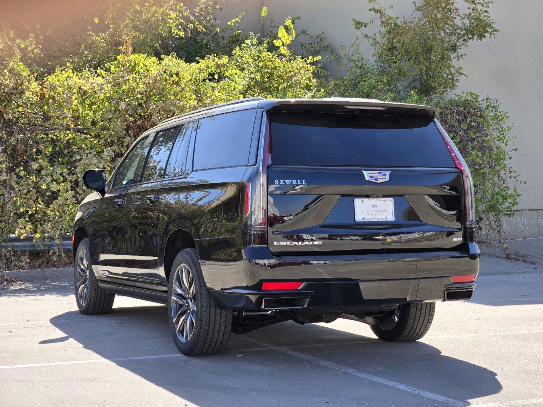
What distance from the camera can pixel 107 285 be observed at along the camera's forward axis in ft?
25.2

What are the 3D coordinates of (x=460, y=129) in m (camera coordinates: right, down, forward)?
(3.76, -1.48, 14.69)

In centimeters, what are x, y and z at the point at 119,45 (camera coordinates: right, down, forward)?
(-445, -464, 2166)

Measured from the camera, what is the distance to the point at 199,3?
71.3 feet

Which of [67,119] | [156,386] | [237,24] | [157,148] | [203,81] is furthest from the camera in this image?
[237,24]

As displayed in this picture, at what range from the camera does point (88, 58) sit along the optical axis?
20.7 m

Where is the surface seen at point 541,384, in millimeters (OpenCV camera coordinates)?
(1815, 1214, 4957)

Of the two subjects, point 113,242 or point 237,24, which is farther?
point 237,24

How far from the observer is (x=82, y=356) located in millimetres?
5906

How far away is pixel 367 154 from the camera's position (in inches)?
213

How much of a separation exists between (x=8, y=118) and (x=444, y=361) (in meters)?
8.56

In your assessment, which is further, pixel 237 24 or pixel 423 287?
pixel 237 24

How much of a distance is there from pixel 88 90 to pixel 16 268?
314 centimetres

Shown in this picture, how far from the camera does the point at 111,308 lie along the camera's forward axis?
839 centimetres

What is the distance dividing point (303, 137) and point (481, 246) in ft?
33.5

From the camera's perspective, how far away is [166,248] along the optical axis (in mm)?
6273

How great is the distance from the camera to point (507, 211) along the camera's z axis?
14.7 metres

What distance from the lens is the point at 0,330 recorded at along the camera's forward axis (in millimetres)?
7270

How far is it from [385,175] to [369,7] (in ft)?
44.6

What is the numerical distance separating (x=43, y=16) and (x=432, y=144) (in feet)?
30.5

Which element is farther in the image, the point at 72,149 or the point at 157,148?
the point at 72,149

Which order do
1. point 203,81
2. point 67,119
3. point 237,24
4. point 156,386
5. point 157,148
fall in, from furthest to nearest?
point 237,24, point 203,81, point 67,119, point 157,148, point 156,386

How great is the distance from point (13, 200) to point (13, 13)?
3.01 metres
